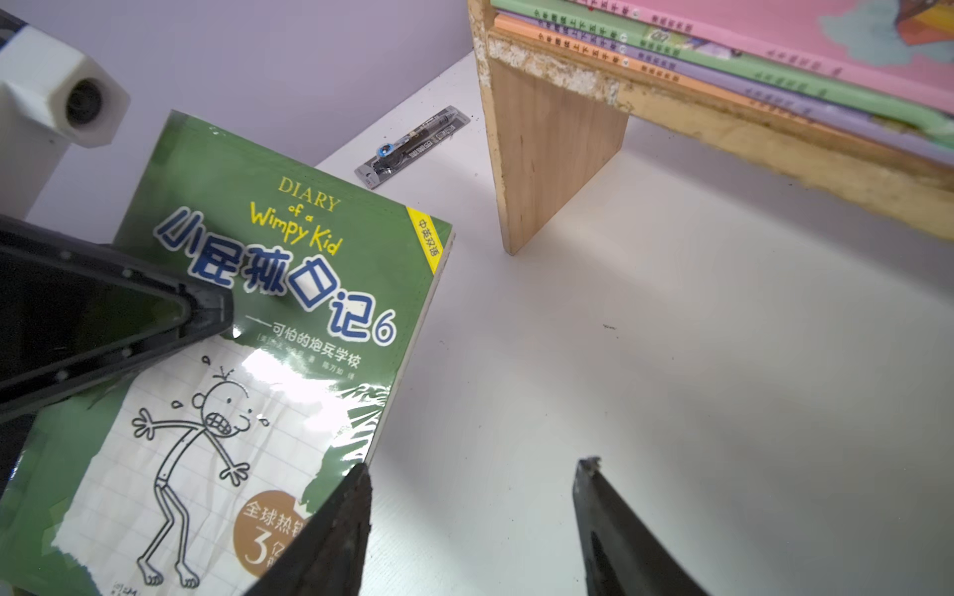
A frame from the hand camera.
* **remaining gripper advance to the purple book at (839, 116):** 57mm.
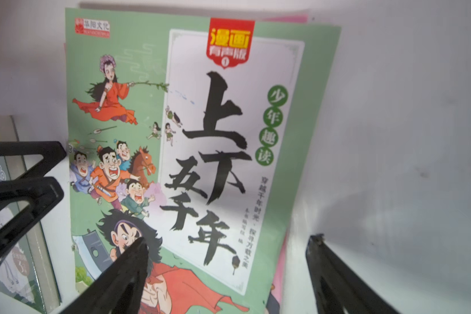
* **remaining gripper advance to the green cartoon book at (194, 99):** 45mm.
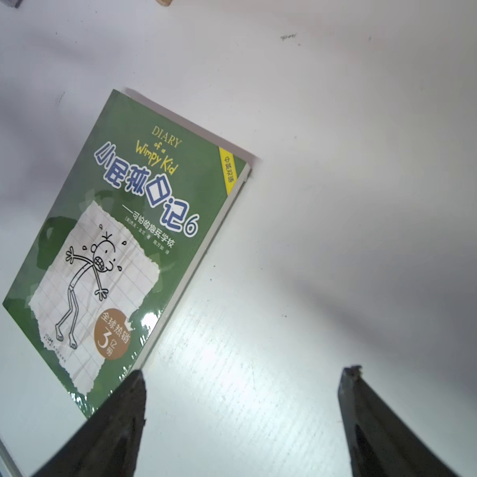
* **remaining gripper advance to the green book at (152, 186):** 141mm.
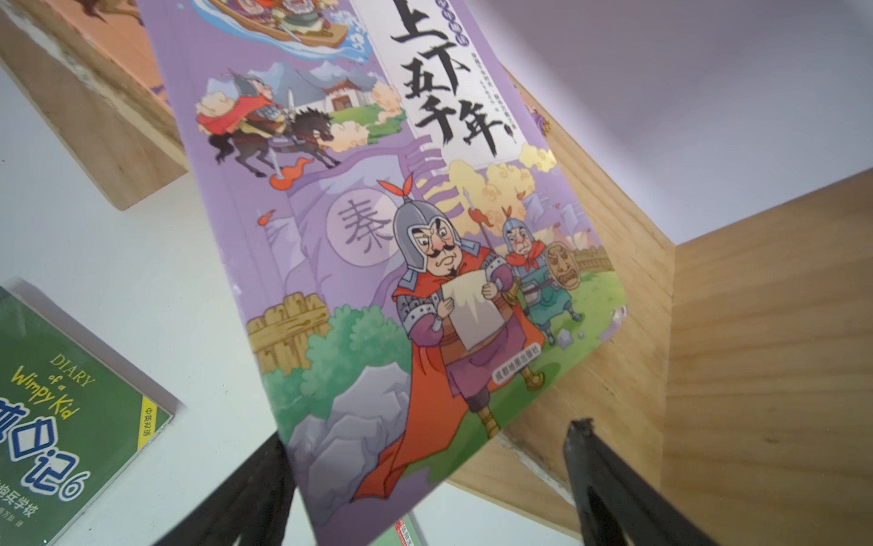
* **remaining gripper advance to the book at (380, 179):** 50mm.
